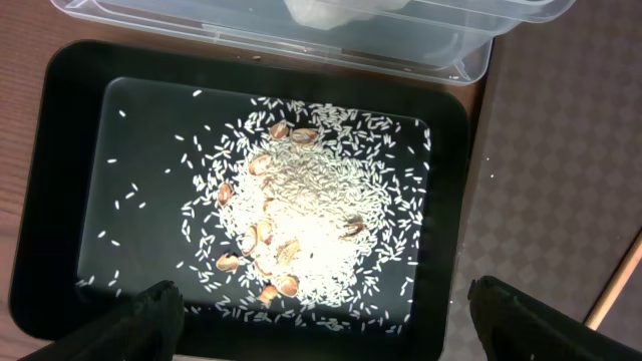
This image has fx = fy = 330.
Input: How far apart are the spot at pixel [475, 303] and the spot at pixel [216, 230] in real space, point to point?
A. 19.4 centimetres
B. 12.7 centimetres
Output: A. 19.4 centimetres
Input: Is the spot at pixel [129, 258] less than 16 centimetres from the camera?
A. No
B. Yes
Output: A. No
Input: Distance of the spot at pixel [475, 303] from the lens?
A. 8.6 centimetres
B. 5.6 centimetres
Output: A. 8.6 centimetres
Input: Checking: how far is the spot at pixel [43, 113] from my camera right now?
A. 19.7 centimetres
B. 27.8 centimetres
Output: A. 19.7 centimetres
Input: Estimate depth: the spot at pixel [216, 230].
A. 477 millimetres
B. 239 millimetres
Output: B. 239 millimetres
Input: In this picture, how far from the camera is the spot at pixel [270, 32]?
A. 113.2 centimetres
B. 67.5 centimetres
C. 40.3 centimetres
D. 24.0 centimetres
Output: D. 24.0 centimetres
